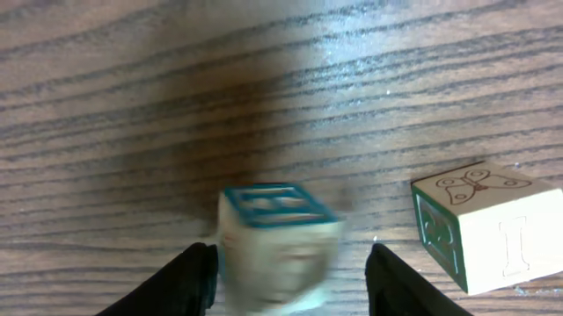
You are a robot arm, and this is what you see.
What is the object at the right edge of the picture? It is a pale block with a green side and a line design on its top.
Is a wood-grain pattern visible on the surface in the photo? Yes, a wood-grain pattern is visible on the surface.
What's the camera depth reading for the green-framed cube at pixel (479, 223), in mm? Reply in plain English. It's 83 mm away.
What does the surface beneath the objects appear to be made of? The surface appears to be made of wood or a wood-look material.
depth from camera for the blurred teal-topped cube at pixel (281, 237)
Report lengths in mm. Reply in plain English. Roughly 85 mm.
